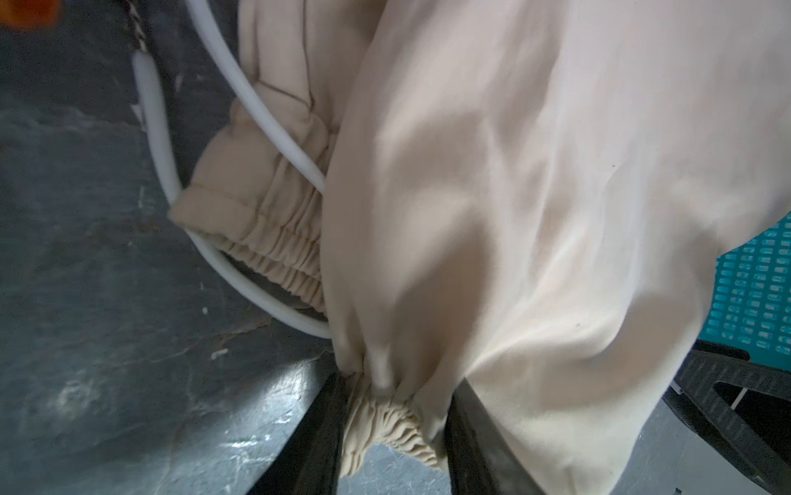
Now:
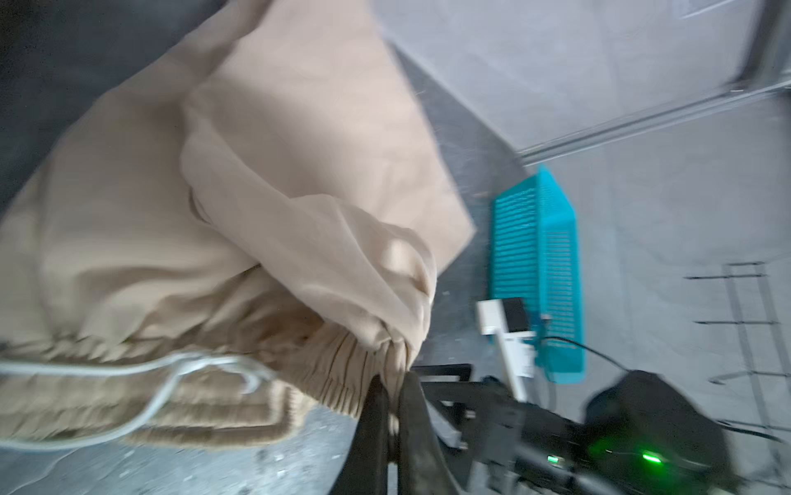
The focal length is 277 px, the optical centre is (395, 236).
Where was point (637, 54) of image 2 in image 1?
out of view
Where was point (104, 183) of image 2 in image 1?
out of view
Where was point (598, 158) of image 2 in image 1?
out of view
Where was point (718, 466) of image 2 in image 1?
out of view
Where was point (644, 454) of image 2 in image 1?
out of view
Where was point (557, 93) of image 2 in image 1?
out of view
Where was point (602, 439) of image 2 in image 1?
out of view
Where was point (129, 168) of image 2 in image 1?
out of view
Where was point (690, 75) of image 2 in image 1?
out of view
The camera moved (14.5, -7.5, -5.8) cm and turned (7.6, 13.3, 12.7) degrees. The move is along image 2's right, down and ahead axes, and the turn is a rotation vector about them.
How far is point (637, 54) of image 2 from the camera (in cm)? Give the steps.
Same point in image 1: out of view, so can't triangulate
Estimated depth ≈ 46.0 cm
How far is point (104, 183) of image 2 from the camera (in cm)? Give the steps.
Same point in image 1: out of view, so can't triangulate
Estimated depth ≈ 15.1 cm
